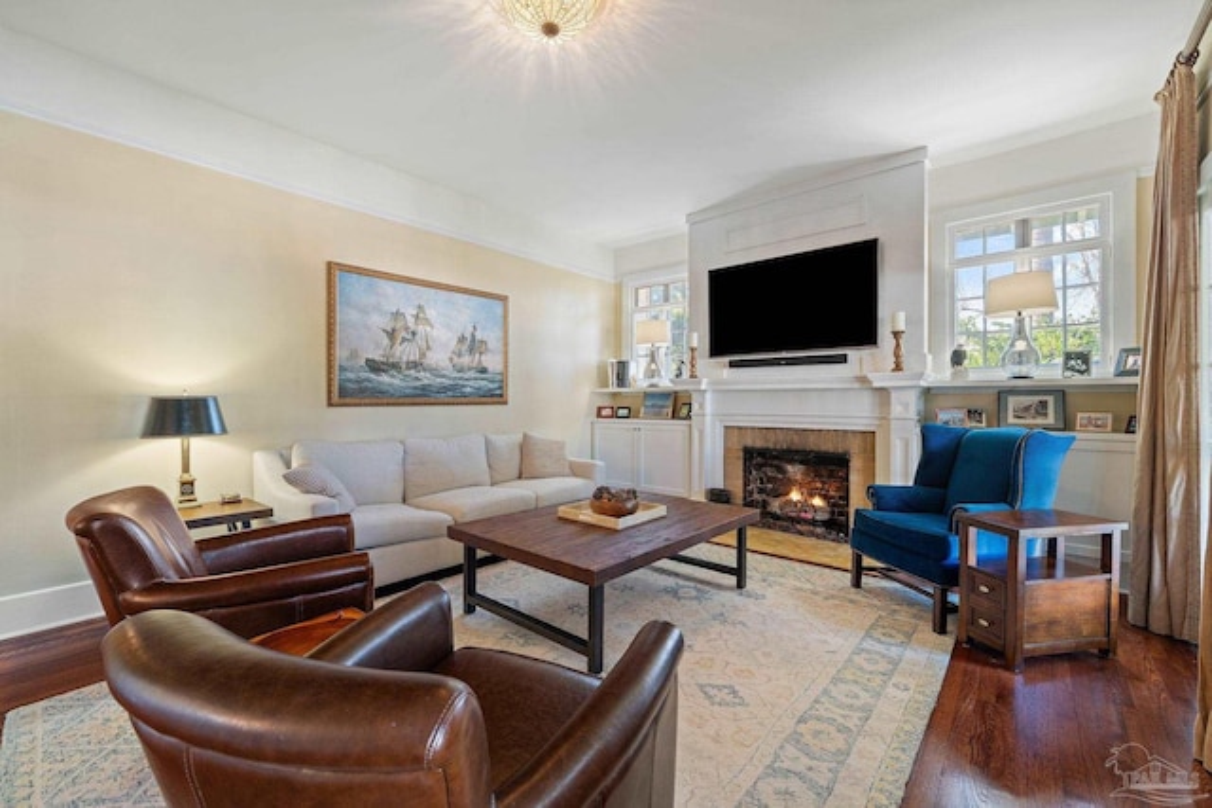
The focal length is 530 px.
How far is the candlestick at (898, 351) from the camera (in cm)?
384.4
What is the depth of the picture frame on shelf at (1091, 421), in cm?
334.2
